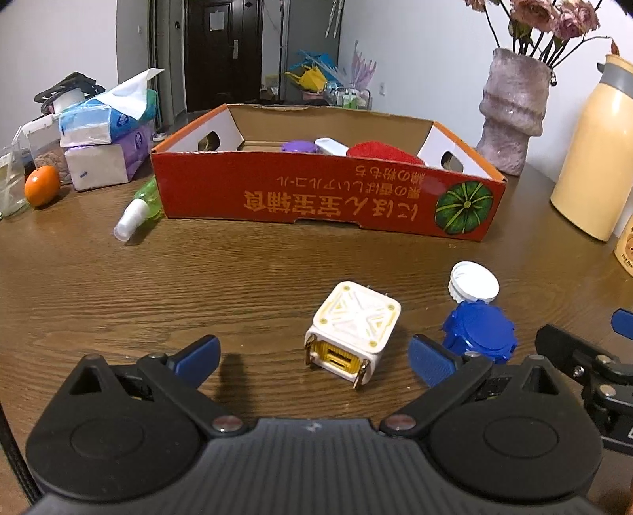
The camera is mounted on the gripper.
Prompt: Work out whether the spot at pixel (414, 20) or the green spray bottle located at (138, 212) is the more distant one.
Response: That's the spot at pixel (414, 20).

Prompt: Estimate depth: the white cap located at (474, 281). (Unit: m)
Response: Around 0.201 meters.

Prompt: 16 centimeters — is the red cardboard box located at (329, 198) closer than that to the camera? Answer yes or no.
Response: No.

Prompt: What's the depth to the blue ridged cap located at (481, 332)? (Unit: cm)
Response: Close to 16.3 centimeters.

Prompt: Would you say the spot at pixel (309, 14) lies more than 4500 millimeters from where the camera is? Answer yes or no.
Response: No.

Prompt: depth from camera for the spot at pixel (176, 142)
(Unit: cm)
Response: 25.6 centimeters, roughly.

